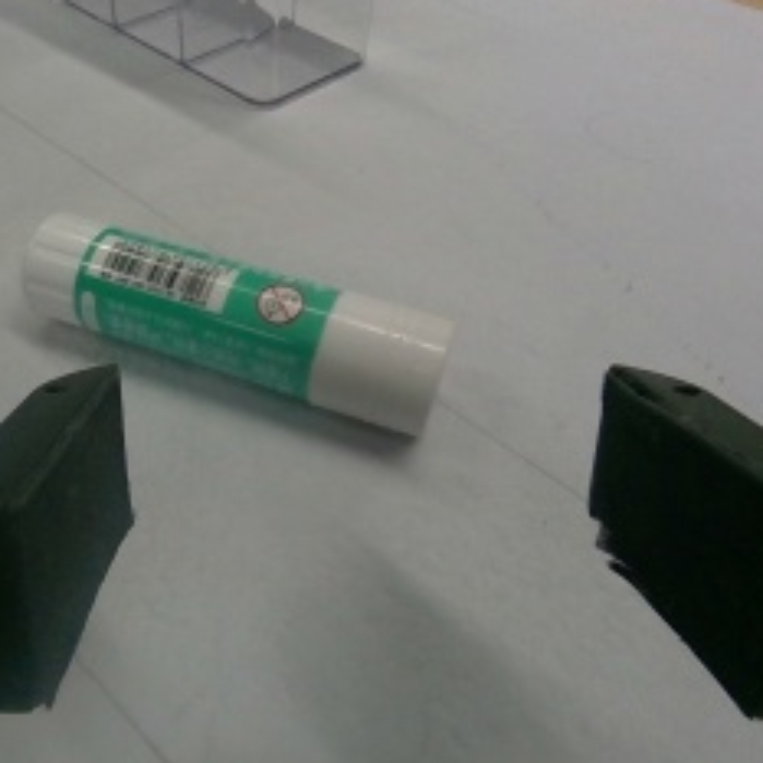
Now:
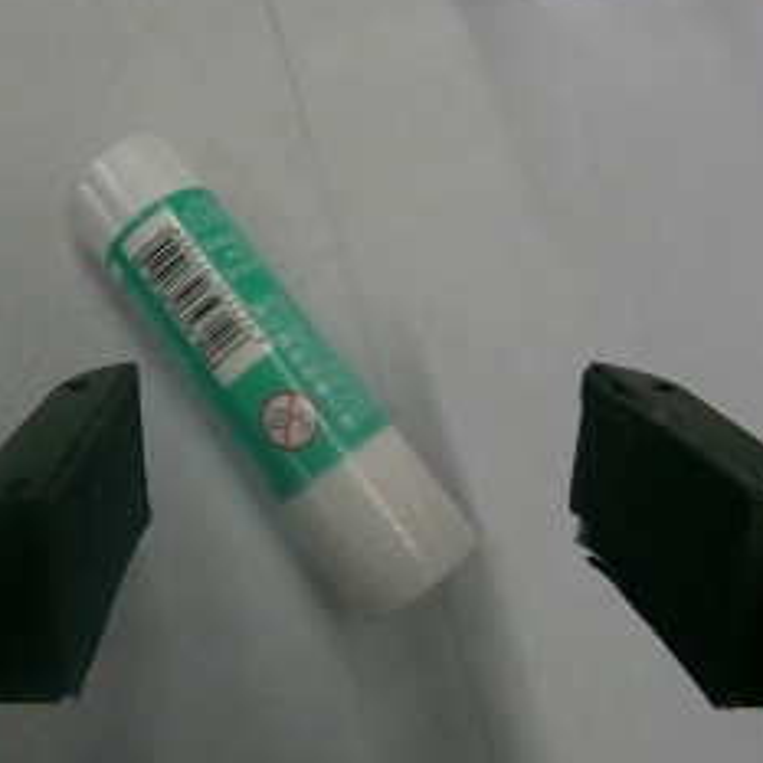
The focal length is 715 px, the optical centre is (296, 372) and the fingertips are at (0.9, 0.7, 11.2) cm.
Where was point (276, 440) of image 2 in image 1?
[278, 320]
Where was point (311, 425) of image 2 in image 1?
[297, 299]
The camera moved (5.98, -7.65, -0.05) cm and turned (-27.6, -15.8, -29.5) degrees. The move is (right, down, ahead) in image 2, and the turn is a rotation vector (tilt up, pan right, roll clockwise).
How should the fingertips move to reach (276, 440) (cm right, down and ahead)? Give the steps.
In image 1: (278, 320)
Lens distortion: small
Without the rotation = (278, 320) rotated by (27.6, 15.8, 29.5) degrees = (624, -10)
Disparity in y = -10 − 440 = -450 px
Pixels from centre = -10 − 372 = -382 px
Depth = (focal length × move down − pixels from centre × move ahead) / disparity = (715 × (-7.65) − (-382) × (-0.05)) / (-450) = (-5469.75 − 19.1) / (-450) = -5488.85 / (-450) = 12.2 cm
Right of the camera = (x − centre x) × depth / focal length = (276 − 296) × 12.2 / 715 = -0.3 cm
Down from the camera = (y − centre y) × depth / focal length = (440 − 372) × 12.2 / 715 = 1.2 cm
Offset = (right, down, depth) − fingertips = (-0.3, 1.2, 12.2) − (0.9, 0.7, 11.2) = (-1.2, 0.5, 1.0) cm
Is that point where the fingertips would close? maybe
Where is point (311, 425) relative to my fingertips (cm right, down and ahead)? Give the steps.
In image 1: (297, 299)
Lens distortion: small
Without the rotation = (297, 299) rotated by (27.6, 15.8, 29.5) degrees = (662, -26)
Disparity in y = -26 − 425 = -451 px
Pixels from centre = -26 − 372 = -398 px
Depth = (focal length × move down − pixels from centre × move ahead) / disparity = (715 × (-7.65) − (-398) × (-0.05)) / (-451) = (-5469.75 − 19.9) / (-451) = -5489.65 / (-451) = 12.2 cm
Right of the camera = (x − centre x) × depth / focal length = (311 − 296) × 12.2 / 715 = 0.3 cm
Down from the camera = (y − centre y) × depth / focal length = (425 − 372) × 12.2 / 715 = 0.9 cm
Offset = (right, down, depth) − fingertips = (0.3, 0.9, 12.2) − (0.9, 0.7, 11.2) = (-0.6, 0.2, 1.0) cm
Is that point where the fingertips would close? maybe
